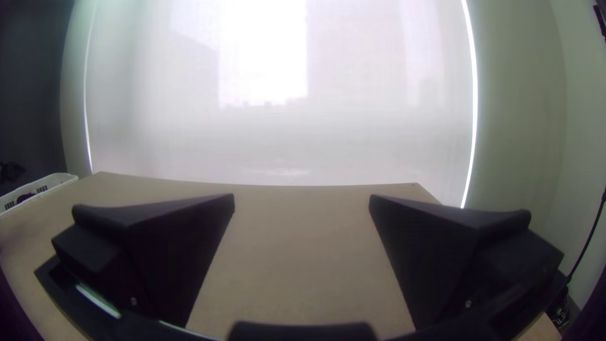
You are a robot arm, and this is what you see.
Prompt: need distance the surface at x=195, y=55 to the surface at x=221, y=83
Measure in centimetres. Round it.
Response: 15 centimetres

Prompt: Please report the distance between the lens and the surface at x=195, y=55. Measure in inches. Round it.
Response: 25 inches

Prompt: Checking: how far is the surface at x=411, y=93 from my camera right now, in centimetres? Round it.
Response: 61 centimetres

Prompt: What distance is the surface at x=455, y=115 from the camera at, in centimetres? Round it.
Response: 61 centimetres

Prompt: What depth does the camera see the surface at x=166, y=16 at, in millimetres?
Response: 616 millimetres

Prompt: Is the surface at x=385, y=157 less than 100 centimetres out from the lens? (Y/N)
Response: Y

